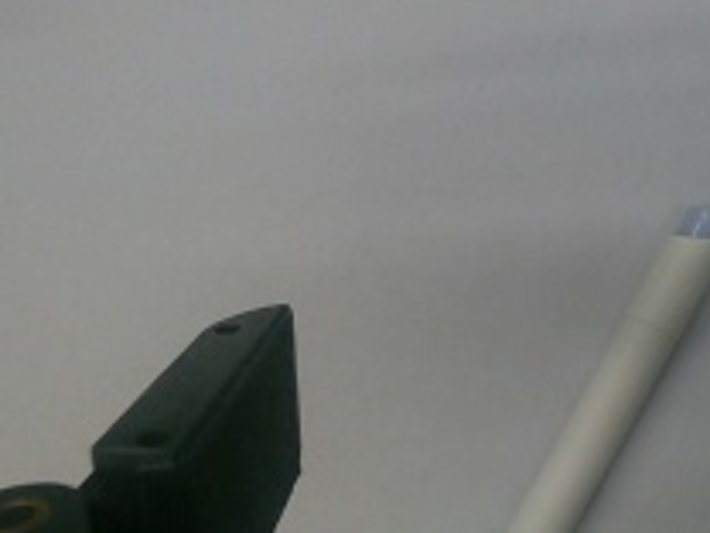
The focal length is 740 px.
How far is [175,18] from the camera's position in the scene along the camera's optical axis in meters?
0.234

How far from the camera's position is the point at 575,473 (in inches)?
6.04

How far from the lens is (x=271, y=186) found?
0.207m

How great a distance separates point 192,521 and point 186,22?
0.631 ft

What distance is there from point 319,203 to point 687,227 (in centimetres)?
9.3

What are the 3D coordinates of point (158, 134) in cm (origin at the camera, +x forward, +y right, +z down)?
(22.8, -5.6, -3.8)

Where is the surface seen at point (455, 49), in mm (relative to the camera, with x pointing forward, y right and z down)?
(193, 27, -56)

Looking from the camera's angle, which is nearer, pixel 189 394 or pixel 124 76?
pixel 189 394

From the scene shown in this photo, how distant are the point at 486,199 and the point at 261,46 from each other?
0.273 ft

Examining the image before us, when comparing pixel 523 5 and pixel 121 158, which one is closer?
pixel 523 5

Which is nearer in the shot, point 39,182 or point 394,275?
point 394,275

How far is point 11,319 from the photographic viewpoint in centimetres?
23.5

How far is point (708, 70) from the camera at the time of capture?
0.164m

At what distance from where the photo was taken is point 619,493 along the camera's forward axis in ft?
0.501

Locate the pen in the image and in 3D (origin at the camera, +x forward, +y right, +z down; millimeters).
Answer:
[581,449], at (154, 49, 40)

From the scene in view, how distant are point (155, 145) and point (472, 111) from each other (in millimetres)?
96

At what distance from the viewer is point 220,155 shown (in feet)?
0.711

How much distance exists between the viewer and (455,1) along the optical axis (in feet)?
0.642
